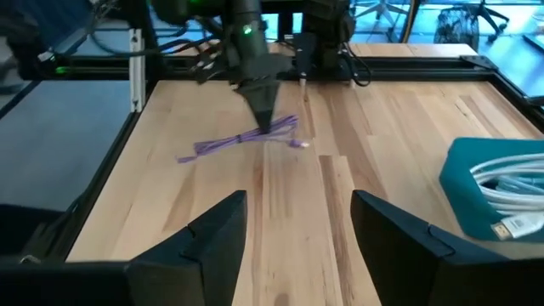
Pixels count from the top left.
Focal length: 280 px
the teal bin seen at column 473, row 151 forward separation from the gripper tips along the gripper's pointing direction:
24.2 cm.
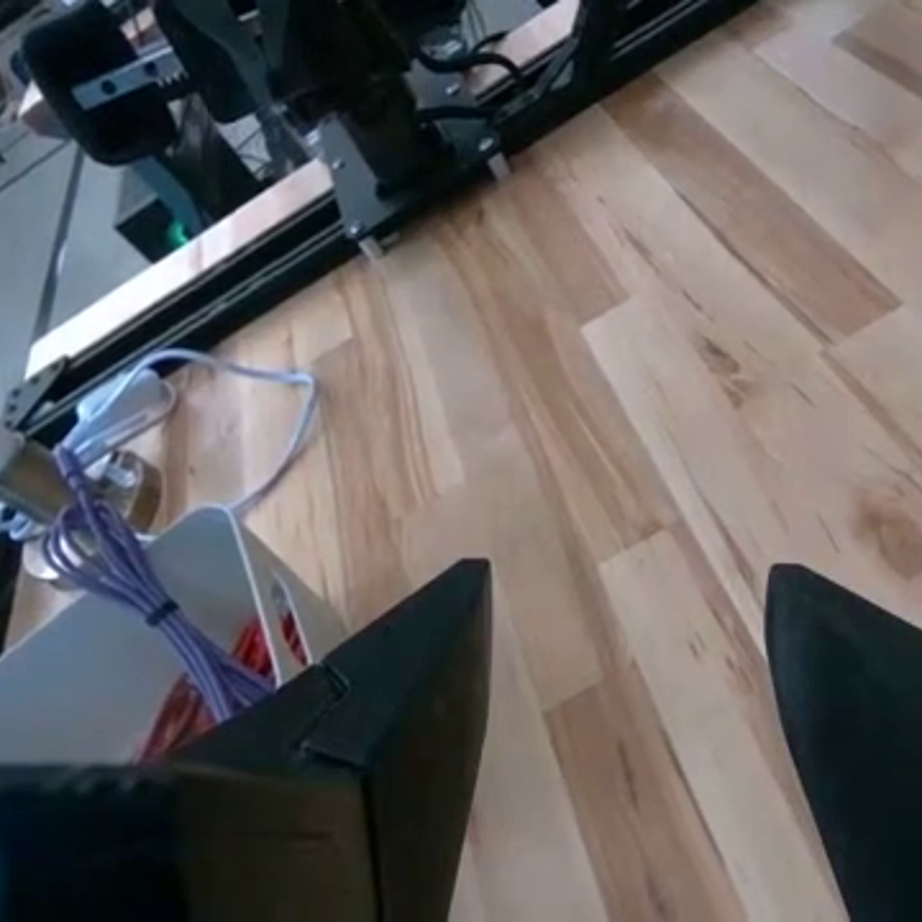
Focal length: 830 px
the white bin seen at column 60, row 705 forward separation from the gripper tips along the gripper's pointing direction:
22.5 cm.
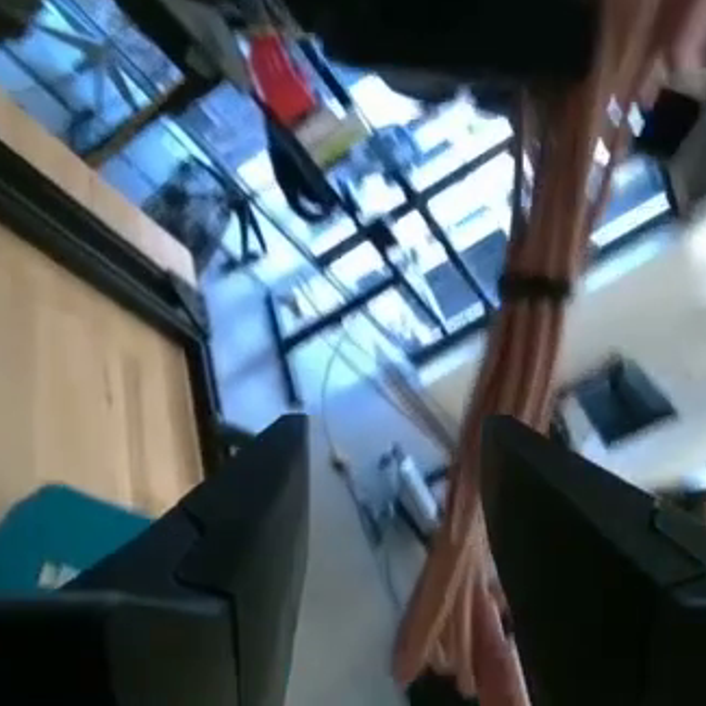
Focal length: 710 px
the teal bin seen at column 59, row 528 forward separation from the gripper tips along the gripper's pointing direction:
21.0 cm.
